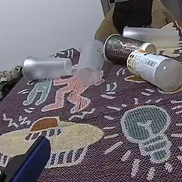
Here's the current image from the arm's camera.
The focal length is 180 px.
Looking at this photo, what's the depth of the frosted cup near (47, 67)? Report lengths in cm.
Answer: The depth is 56.4 cm.
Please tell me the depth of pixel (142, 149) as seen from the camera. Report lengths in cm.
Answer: Roughly 23.1 cm from the viewpoint.
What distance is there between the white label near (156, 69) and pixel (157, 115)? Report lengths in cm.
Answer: ~9.1 cm
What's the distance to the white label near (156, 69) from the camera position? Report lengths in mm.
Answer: 315 mm.
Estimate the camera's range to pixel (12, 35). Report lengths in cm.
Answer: Estimated at 192.2 cm.
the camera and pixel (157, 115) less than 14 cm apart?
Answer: no
